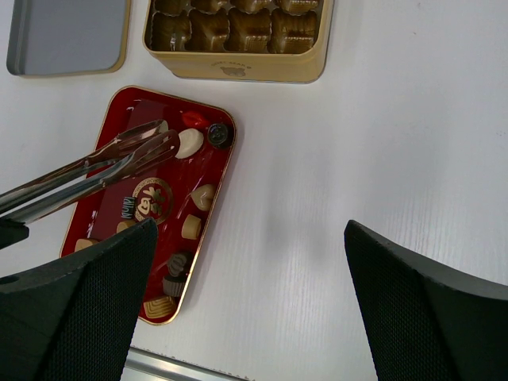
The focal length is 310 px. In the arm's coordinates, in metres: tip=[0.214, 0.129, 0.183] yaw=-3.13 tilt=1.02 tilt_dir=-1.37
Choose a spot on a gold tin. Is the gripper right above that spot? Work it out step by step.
Gold tin: at (302, 67)
Where the gripper would land: (302, 227)
Error right in the picture ~ 0.007 m
Error up in the picture ~ 0.149 m
Picture right, in the arm's axes = (cos(yaw), sin(yaw)) = (cos(-3.13), sin(-3.13)) = (-1.000, -0.012)
Picture up, in the arm's axes = (-sin(yaw), cos(yaw)) = (0.012, -1.000)
Move = error right * picture right + error up * picture up = 0.007 * (-1.000, -0.012) + 0.149 * (0.012, -1.000) = (-0.005, -0.149) m
Goal = tip + move = (0.214, 0.129) + (-0.005, -0.149) = (0.209, -0.020) m
Distance to move = sqrt((-0.005)**2 + (-0.149)**2) = 0.149 m
Lined up (within 0.02 m)? 0.149 >= 0.02, so no
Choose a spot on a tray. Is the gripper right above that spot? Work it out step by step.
Tray: at (135, 106)
Where the gripper would land: (302, 227)
Error right in the picture ~ -0.200 m
Error up in the picture ~ 0.143 m
Picture right, in the arm's axes = (cos(yaw), sin(yaw)) = (cos(-3.13), sin(-3.13)) = (-1.000, -0.012)
Picture up, in the arm's axes = (-sin(yaw), cos(yaw)) = (0.012, -1.000)
Move = error right * picture right + error up * picture up = -0.200 * (-1.000, -0.012) + 0.143 * (0.012, -1.000) = (0.202, -0.141) m
Goal = tip + move = (0.214, 0.129) + (0.202, -0.141) = (0.416, -0.012) m
Distance to move = sqrt(0.202**2 + (-0.141)**2) = 0.246 m
Lined up (within 0.02 m)? 0.246 >= 0.02, so no
